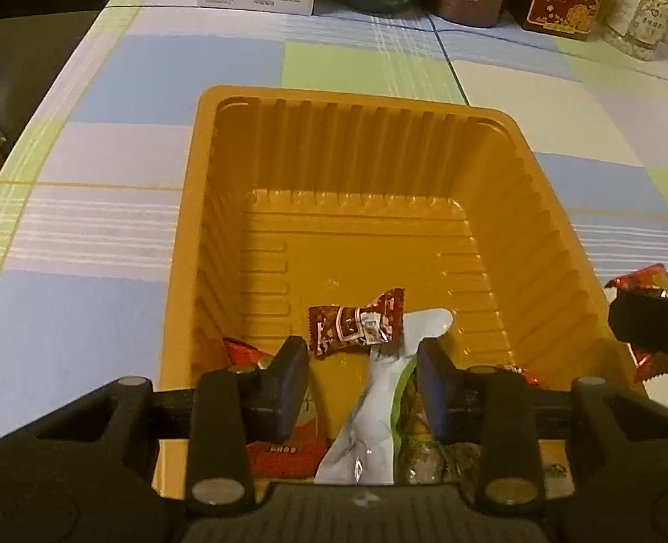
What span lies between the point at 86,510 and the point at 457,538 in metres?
0.047

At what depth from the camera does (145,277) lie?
282 mm

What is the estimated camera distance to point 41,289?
26.4 centimetres

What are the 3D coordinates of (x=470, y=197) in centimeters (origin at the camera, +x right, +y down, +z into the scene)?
(9.7, -5.2, 34.4)

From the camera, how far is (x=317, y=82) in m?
0.428

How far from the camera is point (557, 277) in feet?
0.851

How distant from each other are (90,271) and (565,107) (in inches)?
18.31

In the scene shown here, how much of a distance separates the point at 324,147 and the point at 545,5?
0.437 meters

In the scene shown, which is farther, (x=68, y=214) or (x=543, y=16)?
(x=543, y=16)

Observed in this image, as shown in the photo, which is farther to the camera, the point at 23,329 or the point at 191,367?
the point at 23,329

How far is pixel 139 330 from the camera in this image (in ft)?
0.856

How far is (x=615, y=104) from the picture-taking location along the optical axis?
48.9cm

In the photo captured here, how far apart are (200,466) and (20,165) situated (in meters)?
0.348

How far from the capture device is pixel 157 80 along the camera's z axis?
39.9 centimetres

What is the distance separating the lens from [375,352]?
0.846 ft

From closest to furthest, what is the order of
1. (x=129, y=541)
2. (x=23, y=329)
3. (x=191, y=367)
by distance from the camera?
(x=129, y=541)
(x=191, y=367)
(x=23, y=329)

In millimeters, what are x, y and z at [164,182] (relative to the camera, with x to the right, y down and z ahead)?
(-118, -60, 330)

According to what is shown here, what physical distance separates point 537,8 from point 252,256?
0.510m

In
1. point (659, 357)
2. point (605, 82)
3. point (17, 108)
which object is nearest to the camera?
point (659, 357)

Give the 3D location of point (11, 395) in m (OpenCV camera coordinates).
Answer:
(-0.173, 0.070, 0.223)

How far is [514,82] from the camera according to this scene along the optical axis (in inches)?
18.86

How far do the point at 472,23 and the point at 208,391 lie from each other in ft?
1.944

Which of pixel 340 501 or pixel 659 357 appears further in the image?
pixel 659 357
